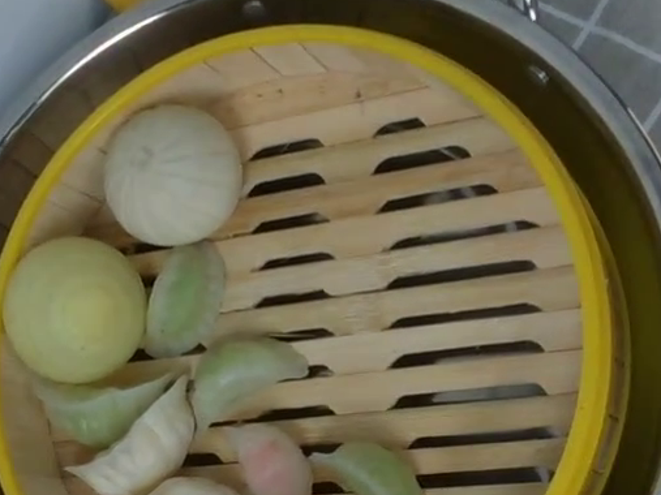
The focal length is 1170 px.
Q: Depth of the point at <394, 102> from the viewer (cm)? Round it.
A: 40 cm
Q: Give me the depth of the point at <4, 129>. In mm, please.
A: 408 mm
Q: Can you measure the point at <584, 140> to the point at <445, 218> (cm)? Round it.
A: 5 cm
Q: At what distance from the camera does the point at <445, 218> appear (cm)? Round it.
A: 39 cm
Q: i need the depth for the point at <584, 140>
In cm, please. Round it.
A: 37 cm
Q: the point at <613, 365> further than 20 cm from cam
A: yes
